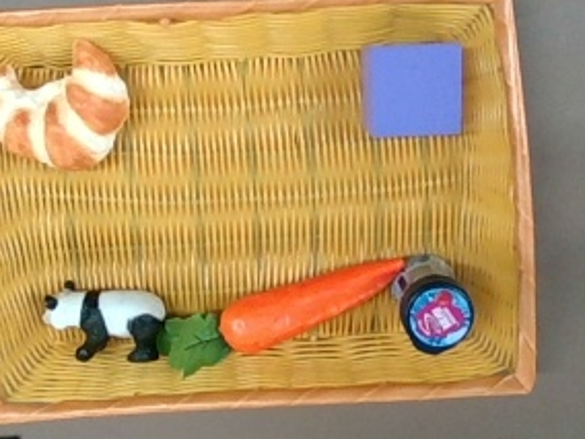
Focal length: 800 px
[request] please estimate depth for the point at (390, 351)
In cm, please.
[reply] about 60.0cm
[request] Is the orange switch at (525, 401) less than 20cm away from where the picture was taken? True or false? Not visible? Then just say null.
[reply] null
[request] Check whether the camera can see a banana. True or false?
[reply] false
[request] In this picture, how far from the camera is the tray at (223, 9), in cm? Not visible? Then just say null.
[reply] about 52.9cm
